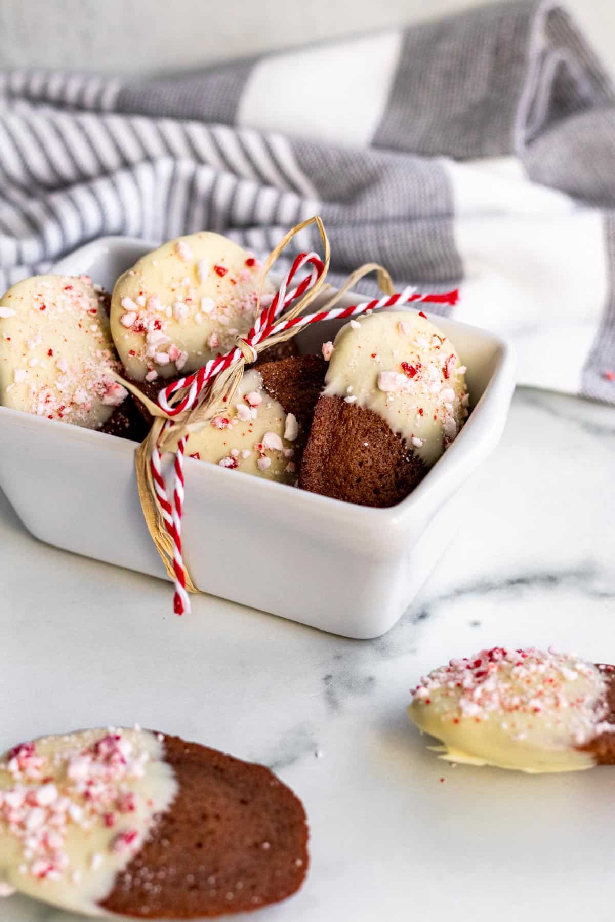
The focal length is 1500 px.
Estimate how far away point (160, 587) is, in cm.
50.1
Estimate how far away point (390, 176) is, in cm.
65.9
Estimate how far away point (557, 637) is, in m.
0.481
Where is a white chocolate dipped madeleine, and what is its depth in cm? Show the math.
Pixel: (385, 409)
Edge pixels: (344, 501), (425, 316)
Size in pixels = √((425 - 344)² + (501 - 316)²) = 202 px
Real size ≈ 6.3 cm
Depth = focal length × real size / size in pixels = 1500 × 6.3 / 202 = 46.8 cm
